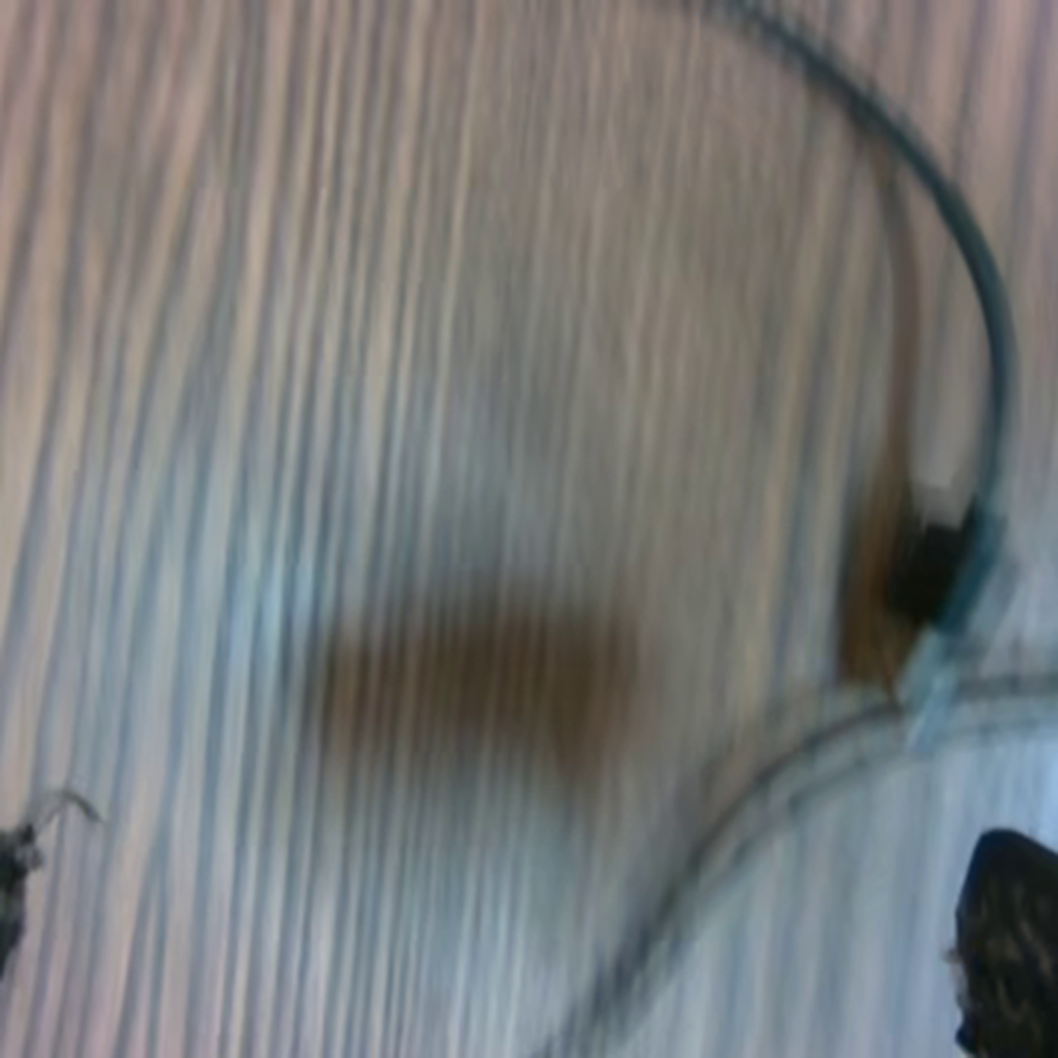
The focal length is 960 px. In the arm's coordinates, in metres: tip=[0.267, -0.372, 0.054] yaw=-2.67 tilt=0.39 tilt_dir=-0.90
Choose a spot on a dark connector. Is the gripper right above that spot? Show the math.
Dark connector: at (938, 565)
Going straight down, the gripper lands at: (533, 730)
Offset right in the picture ≈ 0.061 m
Offset up in the picture ≈ 0.026 m
Picture right, in the arm's axes = (cos(yaw), sin(yaw)) = (cos(-2.67), sin(-2.67)) = (-0.891, -0.454)
Picture up, in the arm's axes = (-sin(yaw), cos(yaw)) = (0.454, -0.891)
Move = offset right · picture right + offset up · picture up = 0.061 · (-0.891, -0.454) + 0.026 · (0.454, -0.891) = (-0.043, -0.051) m
New position = tip + move = (0.267, -0.372) + (-0.043, -0.051) = (0.224, -0.423) m
Distance to move = √((-0.043)² + (-0.051)²) = 0.067 m
Lined up (within 0.02 m)? 0.067 ≥ 0.02, so no
